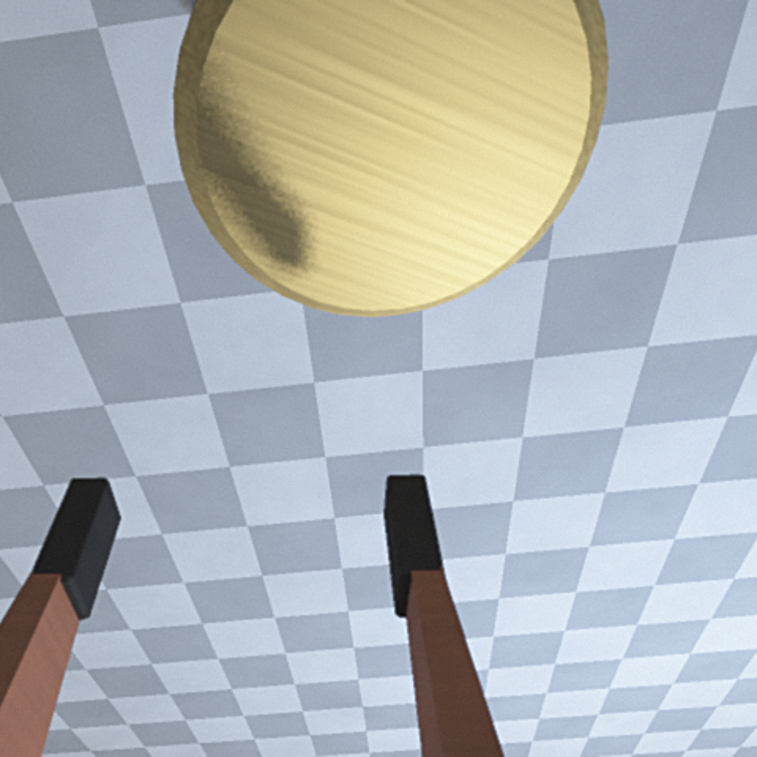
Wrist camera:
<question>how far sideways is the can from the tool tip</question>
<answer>Approximately 1.9cm right.</answer>
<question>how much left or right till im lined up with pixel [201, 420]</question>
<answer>Approximately 4.5cm left.</answer>
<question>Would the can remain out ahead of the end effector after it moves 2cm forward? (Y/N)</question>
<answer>Y.</answer>
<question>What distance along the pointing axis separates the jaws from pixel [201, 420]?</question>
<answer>Close to 15.9cm.</answer>
